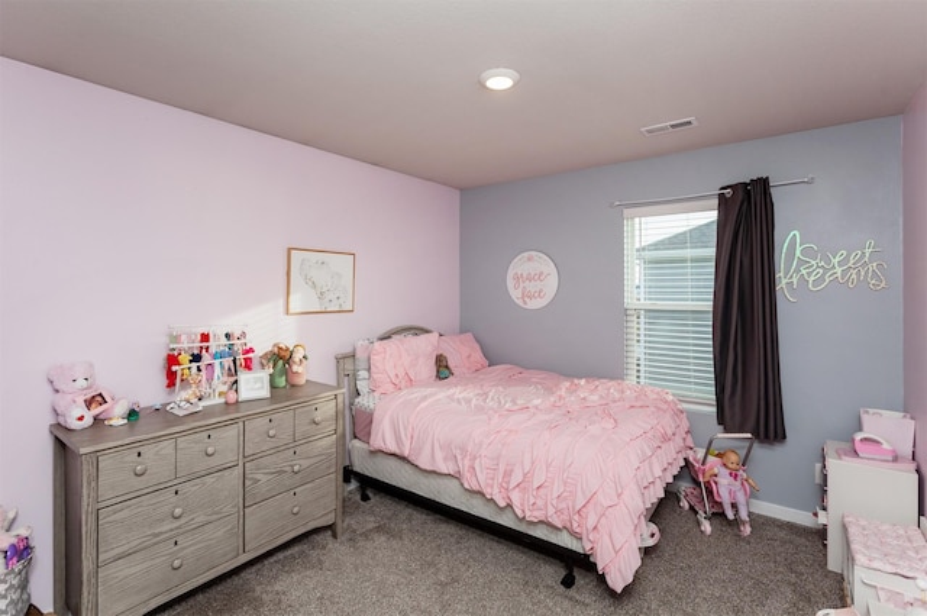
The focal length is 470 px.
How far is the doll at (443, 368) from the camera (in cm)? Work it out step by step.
Endpoints: (442, 353), (443, 380)
Actual size ≈ 21.8 cm
Size in the image = sqrt((443 - 442)^2 + (380 - 353)^2) = 27 px
Depth = focal length * actual size / size in the image = 470 * 21.8 / 27 = 379.5 cm
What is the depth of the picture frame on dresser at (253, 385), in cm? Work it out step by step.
Endpoints: (236, 386), (270, 386)
Actual size ≈ 18.7 cm
Size in the image = 270 - 236 = 34 px
Depth = focal length * actual size / size in the image = 470 * 18.7 / 34 = 258.5 cm
